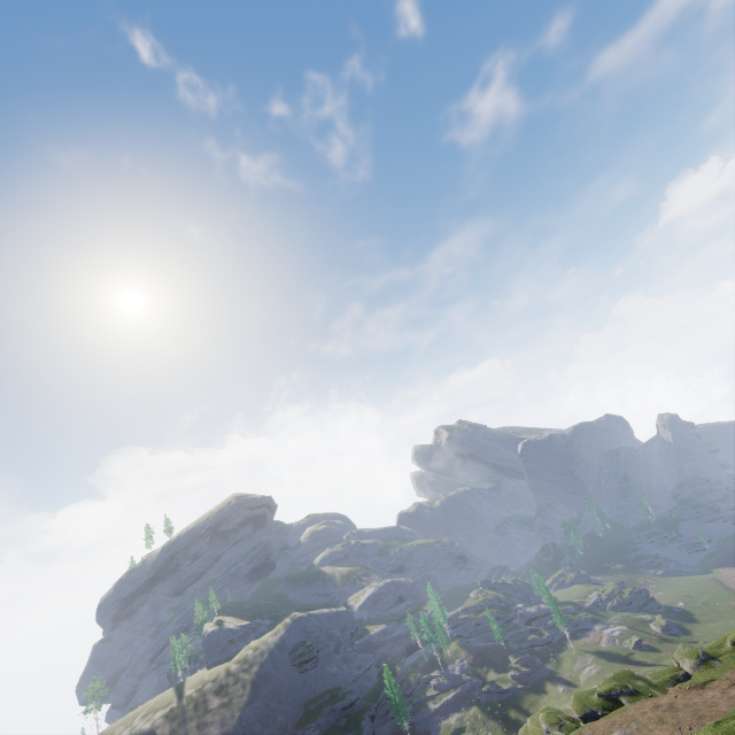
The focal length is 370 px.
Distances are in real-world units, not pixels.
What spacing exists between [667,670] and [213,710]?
278 feet

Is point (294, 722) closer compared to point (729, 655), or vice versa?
point (729, 655)

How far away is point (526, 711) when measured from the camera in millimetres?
77938

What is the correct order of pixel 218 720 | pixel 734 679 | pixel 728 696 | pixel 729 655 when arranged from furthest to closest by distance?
pixel 218 720, pixel 729 655, pixel 734 679, pixel 728 696

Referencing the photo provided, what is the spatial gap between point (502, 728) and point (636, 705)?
51.4m

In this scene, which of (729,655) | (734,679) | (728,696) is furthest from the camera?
(729,655)

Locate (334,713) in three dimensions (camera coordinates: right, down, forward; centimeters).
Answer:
(-706, 7467, 7925)

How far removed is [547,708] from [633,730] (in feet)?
36.5

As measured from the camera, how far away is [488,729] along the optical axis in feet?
253

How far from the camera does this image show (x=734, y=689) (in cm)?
4069

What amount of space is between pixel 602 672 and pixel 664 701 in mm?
48913

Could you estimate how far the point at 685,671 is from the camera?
46406 mm

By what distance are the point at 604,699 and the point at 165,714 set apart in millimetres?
85668

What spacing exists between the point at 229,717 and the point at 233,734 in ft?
11.3

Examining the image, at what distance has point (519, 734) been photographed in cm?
4603

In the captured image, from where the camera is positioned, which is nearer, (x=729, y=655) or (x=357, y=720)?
(x=729, y=655)

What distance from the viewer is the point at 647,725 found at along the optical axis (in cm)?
3800

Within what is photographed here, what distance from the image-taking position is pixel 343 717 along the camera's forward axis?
78.8 m

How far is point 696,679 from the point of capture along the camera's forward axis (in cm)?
4428

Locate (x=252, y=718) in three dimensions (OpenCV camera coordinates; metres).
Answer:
(-24.20, 73.57, 77.06)

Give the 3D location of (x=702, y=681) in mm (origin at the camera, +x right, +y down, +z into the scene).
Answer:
(39683, 37232, 43562)

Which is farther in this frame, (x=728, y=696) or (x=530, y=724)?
(x=530, y=724)

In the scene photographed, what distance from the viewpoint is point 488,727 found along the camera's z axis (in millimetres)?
77625
